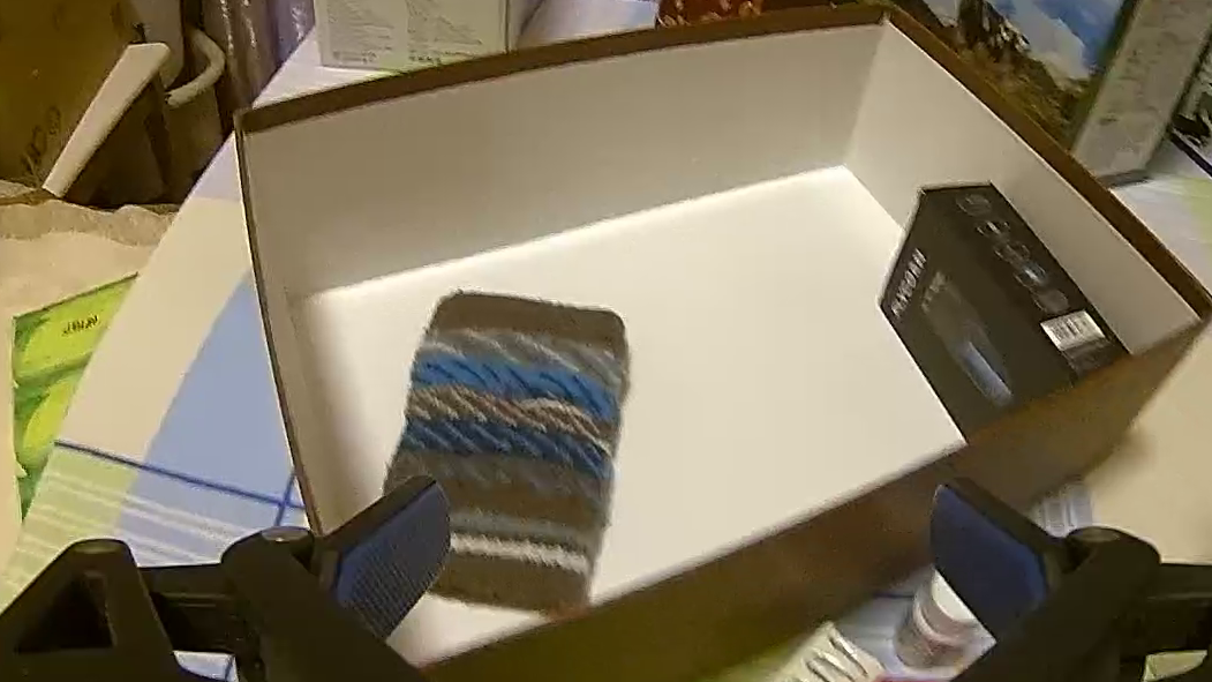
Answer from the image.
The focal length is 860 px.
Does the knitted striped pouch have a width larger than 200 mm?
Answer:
No
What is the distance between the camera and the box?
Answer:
241 mm
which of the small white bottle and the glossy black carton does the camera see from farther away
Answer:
The glossy black carton
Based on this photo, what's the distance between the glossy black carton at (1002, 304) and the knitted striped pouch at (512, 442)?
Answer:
216 mm
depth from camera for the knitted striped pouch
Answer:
336 mm
